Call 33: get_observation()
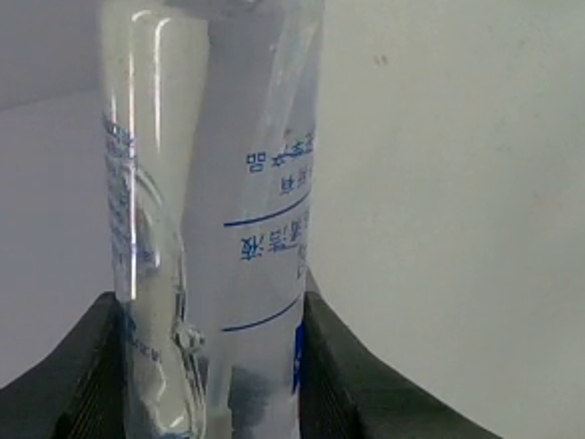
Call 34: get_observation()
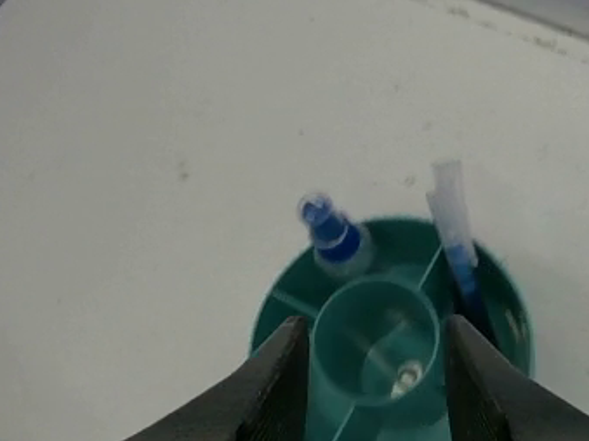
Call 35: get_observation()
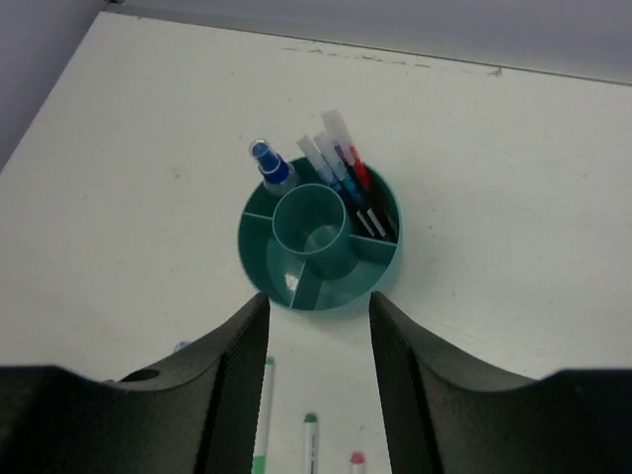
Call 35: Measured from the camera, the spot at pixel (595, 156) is 401 millimetres away.
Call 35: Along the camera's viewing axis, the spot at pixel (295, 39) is 541 millimetres out.
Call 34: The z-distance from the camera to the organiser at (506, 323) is 341 millimetres.
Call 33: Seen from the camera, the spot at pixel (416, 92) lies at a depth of 537 millimetres.
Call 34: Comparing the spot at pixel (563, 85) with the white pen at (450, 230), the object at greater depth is the spot at pixel (563, 85).
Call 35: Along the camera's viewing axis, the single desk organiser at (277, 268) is 405 millimetres out.
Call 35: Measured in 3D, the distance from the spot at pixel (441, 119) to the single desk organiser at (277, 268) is 256 millimetres.
